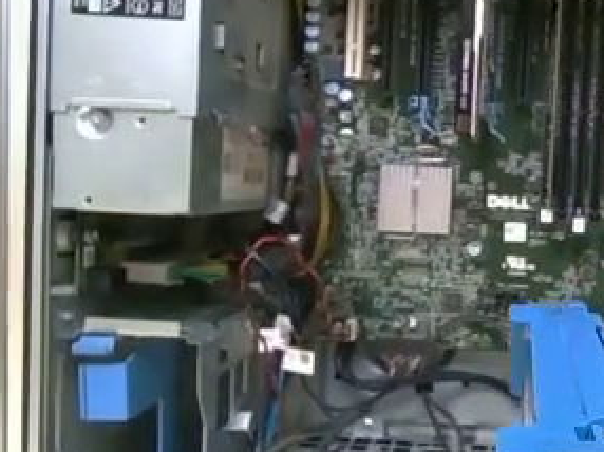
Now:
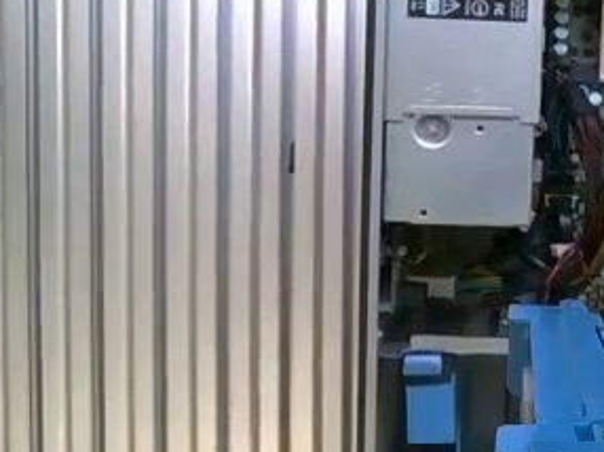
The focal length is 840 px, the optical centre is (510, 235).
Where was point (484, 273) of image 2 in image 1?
[208, 261]
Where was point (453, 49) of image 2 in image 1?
[112, 45]
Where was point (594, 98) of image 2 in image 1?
[345, 95]
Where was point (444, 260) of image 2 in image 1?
[159, 248]
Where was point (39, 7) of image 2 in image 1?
out of view
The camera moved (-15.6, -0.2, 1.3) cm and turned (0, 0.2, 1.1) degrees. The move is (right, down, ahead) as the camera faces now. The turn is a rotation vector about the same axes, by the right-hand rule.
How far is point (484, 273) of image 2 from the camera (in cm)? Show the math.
Same point in image 1: (208, 261)
Lens distortion: small
Corrected for the turn = (208, 261) rotated by (0, -0.2, -1.1) degrees = (205, 267)
Shift in x = 205 - 484 = -279 px
Pixels from centre = 205 - 510 = -305 px
Depth = (focal length * move right - pixels from centre * move ahead) / shift = (840 * (-15.6) - (-305) * 1.3) / (-279) = (-13104 - (-396.5)) / (-279) = -12707.5 / (-279) = 45.5 cm
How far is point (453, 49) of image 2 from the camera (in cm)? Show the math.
Same point in image 1: (112, 45)
Lens distortion: small
Corrected for the turn = (112, 45) rotated by (0, -0.2, -1.1) degrees = (105, 52)
Shift in x = 105 - 453 = -348 px
Pixels from centre = 105 - 510 = -405 px
Depth = (focal length * move right - pixels from centre * move ahead) / shift = (840 * (-15.6) - (-405) * 1.3) / (-348) = (-13104 - (-526.5)) / (-348) = -12577.5 / (-348) = 36.1 cm
